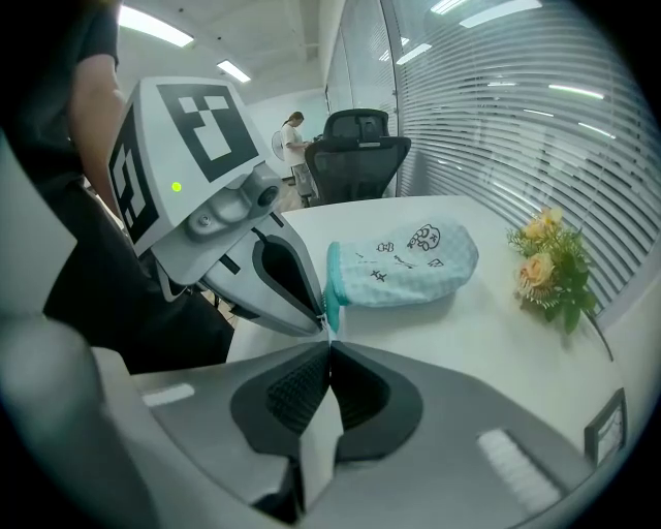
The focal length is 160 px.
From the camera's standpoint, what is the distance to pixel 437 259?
16.3 centimetres

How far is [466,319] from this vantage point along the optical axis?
0.145 meters

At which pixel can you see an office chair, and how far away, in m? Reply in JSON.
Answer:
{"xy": [356, 155], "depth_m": 0.625}

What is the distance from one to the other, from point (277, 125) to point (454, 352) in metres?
5.380

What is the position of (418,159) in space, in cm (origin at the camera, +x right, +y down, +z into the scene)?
(45.7, -53.4, 65.9)

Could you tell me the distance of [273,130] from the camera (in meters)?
3.494

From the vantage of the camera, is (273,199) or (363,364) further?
(273,199)

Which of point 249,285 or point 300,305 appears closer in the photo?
point 249,285

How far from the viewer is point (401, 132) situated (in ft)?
2.345

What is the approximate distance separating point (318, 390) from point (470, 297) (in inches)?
8.43

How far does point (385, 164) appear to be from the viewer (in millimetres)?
706

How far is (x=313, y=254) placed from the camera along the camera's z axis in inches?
10.75

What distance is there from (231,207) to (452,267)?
0.216 metres

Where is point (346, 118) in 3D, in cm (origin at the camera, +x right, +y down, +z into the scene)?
(6.9, -61.4, 52.3)

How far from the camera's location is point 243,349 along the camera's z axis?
157 mm

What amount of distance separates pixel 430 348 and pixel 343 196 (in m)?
0.867

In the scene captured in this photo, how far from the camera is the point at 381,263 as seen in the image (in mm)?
172

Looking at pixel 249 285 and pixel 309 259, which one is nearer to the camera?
pixel 249 285
